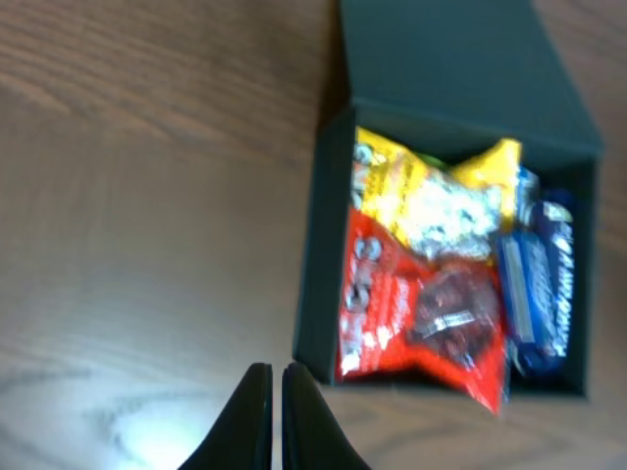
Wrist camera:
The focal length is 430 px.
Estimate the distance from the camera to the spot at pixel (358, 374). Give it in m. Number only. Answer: 0.280
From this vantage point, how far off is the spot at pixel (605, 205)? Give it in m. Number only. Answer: 0.436
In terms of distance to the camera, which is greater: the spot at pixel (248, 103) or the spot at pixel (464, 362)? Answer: spot at pixel (248, 103)
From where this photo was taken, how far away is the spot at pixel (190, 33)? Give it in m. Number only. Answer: 0.325
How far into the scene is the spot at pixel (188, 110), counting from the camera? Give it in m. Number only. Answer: 0.322
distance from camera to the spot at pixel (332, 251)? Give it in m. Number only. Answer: 0.288
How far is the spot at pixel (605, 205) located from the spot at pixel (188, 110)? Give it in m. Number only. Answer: 0.401
